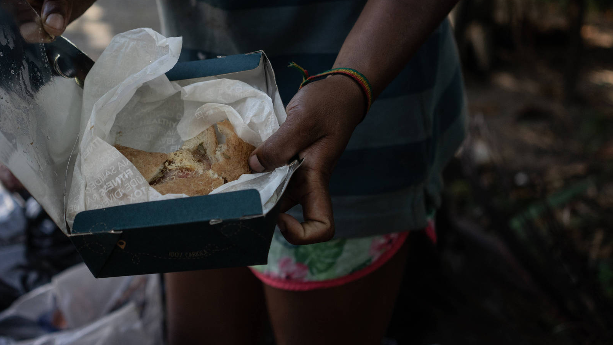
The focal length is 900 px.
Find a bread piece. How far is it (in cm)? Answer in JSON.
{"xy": [194, 163], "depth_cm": 73.8}
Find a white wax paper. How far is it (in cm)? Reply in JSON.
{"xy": [158, 121], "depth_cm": 76.8}
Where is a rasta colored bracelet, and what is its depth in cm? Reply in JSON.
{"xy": [339, 71], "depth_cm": 68.8}
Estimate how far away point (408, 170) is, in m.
0.803
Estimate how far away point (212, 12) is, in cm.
80.8
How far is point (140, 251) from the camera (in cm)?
63.6
